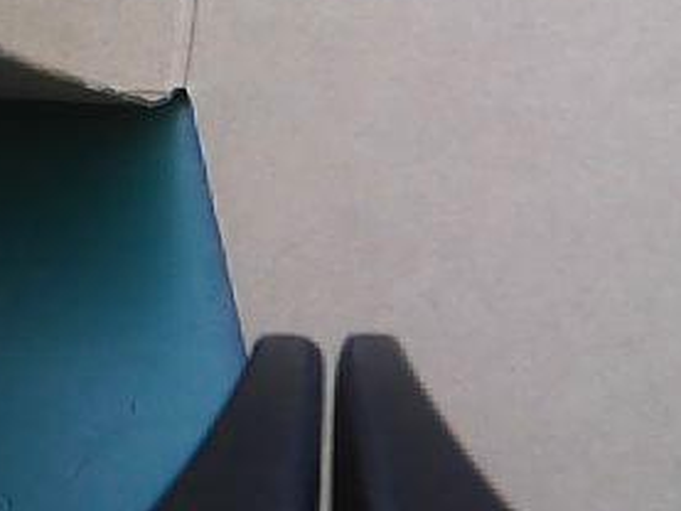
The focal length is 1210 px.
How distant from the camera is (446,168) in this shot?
0.23 metres

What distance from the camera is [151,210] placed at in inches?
9.18

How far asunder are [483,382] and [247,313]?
4.5 cm

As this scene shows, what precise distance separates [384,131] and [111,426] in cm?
7.5

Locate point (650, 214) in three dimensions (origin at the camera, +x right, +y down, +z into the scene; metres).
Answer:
(0.059, -0.008, 0.233)

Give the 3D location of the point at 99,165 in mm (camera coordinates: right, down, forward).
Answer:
(-47, -17, 235)

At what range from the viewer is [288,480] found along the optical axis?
9.2 cm

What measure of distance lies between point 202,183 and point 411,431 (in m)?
0.14

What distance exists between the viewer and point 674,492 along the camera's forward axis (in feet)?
0.72

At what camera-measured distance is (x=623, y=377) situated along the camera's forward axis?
0.23m

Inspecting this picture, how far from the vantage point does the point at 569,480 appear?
22.1 centimetres

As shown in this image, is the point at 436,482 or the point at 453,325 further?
the point at 453,325

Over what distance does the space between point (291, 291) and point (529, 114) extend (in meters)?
0.06

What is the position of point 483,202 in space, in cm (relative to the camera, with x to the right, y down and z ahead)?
(2.7, -1.0, 23.3)

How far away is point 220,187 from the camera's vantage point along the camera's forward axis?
0.769 feet

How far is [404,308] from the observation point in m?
0.23

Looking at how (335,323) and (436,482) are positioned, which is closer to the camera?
(436,482)

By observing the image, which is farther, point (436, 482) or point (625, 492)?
point (625, 492)

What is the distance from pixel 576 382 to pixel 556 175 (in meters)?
0.04

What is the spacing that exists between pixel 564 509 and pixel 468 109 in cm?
7.6

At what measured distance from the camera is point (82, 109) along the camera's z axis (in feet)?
0.78
